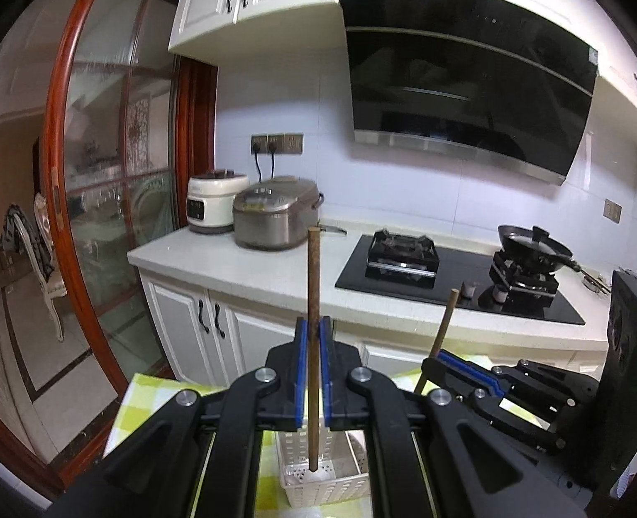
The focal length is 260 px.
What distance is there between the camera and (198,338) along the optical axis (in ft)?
2.674

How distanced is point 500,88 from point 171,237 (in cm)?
133.4

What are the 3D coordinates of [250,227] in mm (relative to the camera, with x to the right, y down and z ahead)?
(-213, -101, 788)

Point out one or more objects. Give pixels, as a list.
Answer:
- white perforated plastic basket [347, 485]
- brown chopstick [313, 305]

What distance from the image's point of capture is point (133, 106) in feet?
2.410

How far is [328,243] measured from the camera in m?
0.905

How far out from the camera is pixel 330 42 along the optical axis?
75.4cm

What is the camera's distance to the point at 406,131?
78.7 cm

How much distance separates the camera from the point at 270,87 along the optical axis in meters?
0.962

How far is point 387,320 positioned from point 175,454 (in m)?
0.523

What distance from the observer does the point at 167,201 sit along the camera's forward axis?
1125mm

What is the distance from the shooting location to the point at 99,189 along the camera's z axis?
69.9cm

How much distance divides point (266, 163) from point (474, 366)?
1.150m

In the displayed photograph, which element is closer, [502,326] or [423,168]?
[502,326]

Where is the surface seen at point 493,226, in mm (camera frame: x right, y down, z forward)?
(740, -138, 897)

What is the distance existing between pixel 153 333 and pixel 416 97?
1.577 m

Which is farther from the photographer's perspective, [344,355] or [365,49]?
[365,49]

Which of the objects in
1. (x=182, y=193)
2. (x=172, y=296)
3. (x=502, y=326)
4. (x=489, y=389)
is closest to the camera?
(x=489, y=389)
